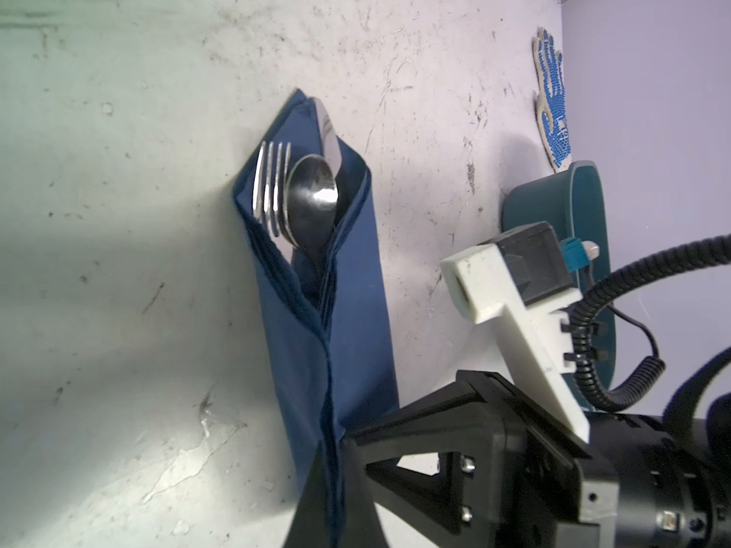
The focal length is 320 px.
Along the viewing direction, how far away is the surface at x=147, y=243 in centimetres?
~11.9 cm

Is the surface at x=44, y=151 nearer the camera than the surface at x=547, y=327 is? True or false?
true

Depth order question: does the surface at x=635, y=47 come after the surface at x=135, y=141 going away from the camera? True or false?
true

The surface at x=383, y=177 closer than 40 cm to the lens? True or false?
true

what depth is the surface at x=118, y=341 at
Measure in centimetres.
~11.0 cm

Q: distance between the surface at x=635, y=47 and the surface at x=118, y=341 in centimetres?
~78.8 cm

